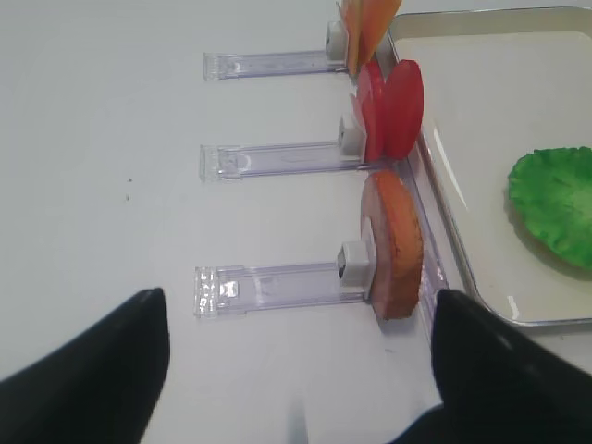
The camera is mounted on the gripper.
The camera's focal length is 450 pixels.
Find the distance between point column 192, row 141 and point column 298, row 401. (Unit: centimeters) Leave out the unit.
24.9
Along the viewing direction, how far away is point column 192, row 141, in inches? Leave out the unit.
16.8
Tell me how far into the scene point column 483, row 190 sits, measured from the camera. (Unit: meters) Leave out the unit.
0.393
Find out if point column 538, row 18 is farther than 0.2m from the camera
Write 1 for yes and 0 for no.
1
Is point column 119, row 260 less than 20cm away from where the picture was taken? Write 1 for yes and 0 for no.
0
